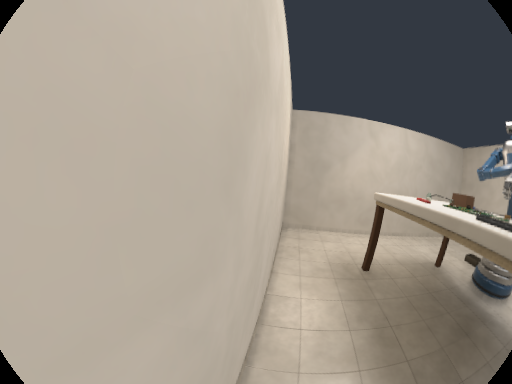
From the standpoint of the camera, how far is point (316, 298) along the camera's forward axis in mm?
1074

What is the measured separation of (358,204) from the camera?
8.067 feet

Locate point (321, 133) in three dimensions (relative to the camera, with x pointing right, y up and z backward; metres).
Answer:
(0.968, 0.865, -2.466)

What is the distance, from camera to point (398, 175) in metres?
2.260

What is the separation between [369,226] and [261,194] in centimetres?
272.1

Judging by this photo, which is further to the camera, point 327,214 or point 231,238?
point 327,214

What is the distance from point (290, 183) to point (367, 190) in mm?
1218

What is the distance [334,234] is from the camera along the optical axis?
2470 millimetres

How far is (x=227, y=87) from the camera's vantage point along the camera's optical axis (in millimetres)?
173

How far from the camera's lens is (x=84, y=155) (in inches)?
1.84

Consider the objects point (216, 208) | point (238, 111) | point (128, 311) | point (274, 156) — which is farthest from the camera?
point (274, 156)

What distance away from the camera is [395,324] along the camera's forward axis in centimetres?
67.8

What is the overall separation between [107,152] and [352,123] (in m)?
2.932

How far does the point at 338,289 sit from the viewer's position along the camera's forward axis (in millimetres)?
1163

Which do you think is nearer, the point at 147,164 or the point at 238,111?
the point at 147,164

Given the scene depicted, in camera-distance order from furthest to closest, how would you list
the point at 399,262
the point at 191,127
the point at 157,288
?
the point at 399,262 → the point at 191,127 → the point at 157,288

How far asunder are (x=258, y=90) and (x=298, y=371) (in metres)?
1.033

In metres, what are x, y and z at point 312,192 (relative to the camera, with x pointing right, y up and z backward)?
(0.835, -0.007, -2.591)

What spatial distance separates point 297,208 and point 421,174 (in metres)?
2.297

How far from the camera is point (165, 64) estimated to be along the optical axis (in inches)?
3.12

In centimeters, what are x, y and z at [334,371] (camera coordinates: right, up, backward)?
(35.8, -82.0, -47.7)

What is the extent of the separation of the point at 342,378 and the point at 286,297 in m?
0.698

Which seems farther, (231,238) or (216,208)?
(231,238)
